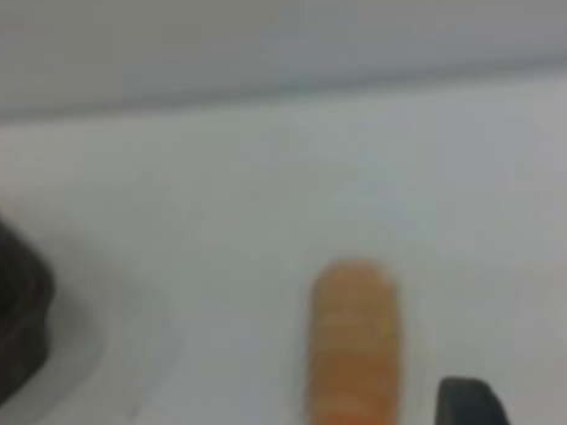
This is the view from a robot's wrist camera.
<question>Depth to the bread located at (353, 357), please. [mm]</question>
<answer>~476 millimetres.</answer>
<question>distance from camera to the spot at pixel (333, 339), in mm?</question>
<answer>~488 millimetres.</answer>
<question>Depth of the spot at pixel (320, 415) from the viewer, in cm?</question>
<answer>~47.2 centimetres.</answer>
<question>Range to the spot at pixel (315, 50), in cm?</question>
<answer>~64.8 centimetres.</answer>
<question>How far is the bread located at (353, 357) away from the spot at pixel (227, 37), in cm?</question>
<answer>~30.3 centimetres.</answer>
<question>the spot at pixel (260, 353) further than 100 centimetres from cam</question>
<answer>No.</answer>
